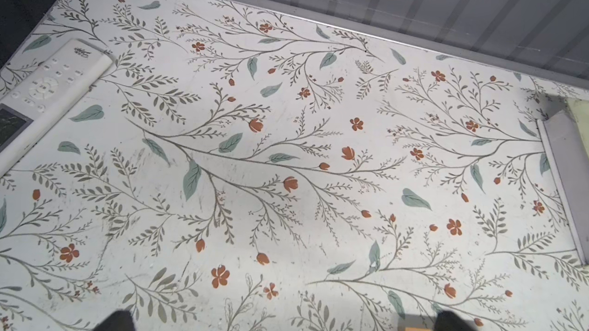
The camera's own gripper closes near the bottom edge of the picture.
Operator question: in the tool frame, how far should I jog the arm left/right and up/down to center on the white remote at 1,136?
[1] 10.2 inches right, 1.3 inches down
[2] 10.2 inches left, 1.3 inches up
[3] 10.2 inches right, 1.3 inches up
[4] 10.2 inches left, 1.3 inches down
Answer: 4
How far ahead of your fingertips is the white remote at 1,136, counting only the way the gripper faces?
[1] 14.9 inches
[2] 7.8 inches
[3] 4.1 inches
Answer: 2
